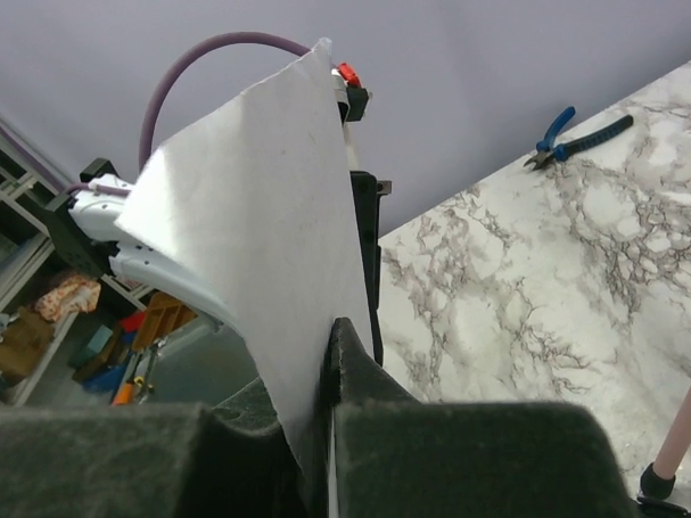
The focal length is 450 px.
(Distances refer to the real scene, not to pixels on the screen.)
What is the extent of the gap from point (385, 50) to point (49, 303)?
2348mm

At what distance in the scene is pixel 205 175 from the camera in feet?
0.219

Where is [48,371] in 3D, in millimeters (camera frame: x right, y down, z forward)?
(-1621, 616, 2410)

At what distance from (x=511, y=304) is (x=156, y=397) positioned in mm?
687

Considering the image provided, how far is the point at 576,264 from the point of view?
0.521m

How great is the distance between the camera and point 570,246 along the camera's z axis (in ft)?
1.782

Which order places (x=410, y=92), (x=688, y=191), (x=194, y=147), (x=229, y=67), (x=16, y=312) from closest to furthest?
(x=194, y=147) < (x=688, y=191) < (x=229, y=67) < (x=410, y=92) < (x=16, y=312)

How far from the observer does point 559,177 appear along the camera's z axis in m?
0.643

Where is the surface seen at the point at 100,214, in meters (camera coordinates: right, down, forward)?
(-0.256, -0.046, 0.466)

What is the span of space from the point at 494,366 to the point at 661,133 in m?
0.395

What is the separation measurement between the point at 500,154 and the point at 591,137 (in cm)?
15.5

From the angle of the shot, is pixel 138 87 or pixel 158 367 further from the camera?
pixel 158 367

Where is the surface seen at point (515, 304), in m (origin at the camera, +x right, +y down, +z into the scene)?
(0.204, 0.055, 0.533)

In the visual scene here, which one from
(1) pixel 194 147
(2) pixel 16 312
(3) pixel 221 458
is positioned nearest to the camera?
(3) pixel 221 458

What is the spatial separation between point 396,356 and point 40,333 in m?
2.209

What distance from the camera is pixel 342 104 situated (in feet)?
0.911

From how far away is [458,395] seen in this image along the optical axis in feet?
1.608

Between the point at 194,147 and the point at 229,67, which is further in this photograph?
the point at 229,67

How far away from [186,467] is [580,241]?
591mm

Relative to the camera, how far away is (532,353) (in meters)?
0.475

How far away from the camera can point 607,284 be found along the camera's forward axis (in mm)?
480

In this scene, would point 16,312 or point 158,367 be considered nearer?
point 158,367

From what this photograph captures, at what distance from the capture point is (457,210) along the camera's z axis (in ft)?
2.392
